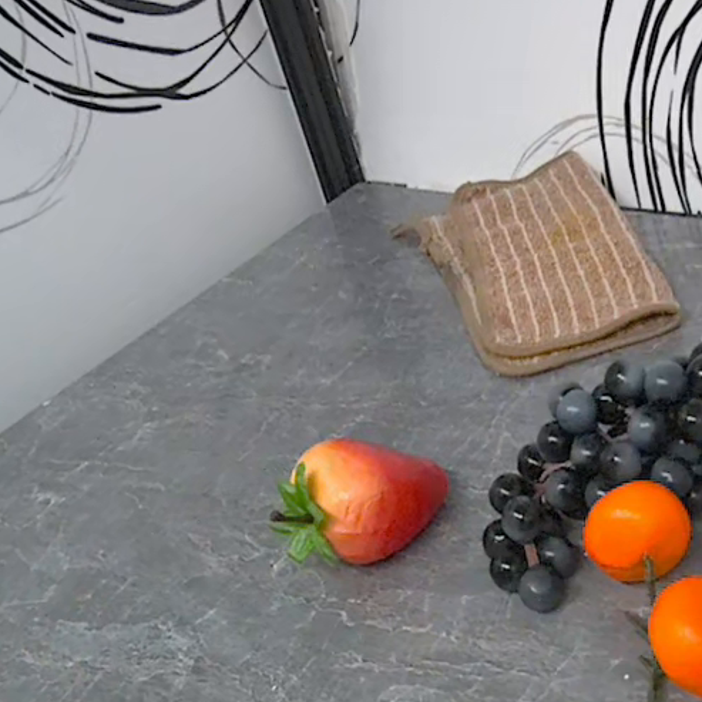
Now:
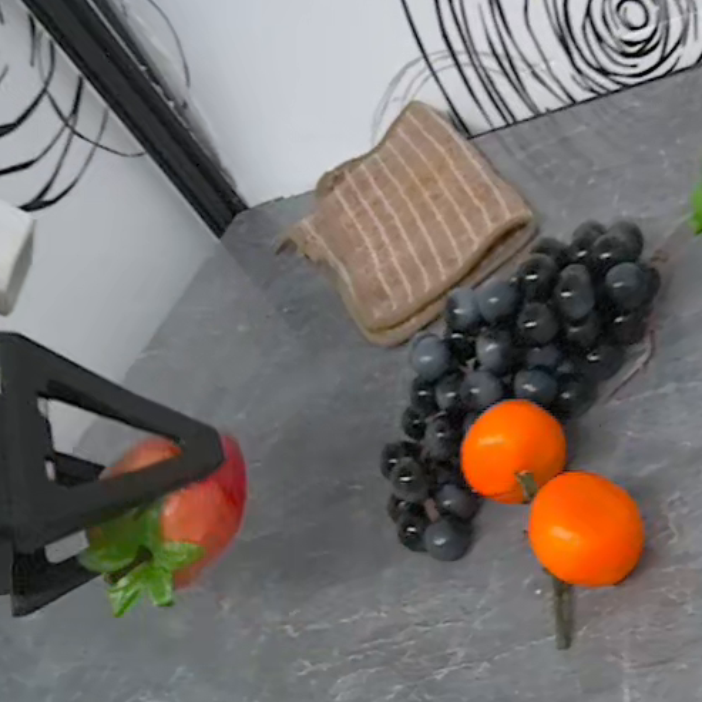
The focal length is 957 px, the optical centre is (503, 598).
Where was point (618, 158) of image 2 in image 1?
out of view
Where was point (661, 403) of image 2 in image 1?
out of view
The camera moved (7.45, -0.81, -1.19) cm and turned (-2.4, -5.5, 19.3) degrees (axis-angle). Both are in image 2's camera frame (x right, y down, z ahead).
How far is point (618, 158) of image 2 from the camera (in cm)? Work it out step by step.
Match in image 1: out of view, so can't triangulate
Depth ≈ 54.1 cm
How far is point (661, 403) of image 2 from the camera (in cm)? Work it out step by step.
Match in image 1: out of view, so can't triangulate
Depth ≈ 40.7 cm
